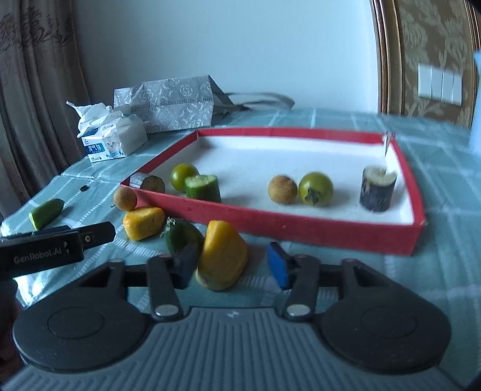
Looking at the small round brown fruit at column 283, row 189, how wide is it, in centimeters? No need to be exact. 3 cm
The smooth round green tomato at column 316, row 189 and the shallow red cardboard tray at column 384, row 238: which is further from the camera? the smooth round green tomato
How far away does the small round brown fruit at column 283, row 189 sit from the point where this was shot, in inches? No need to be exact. 8 in
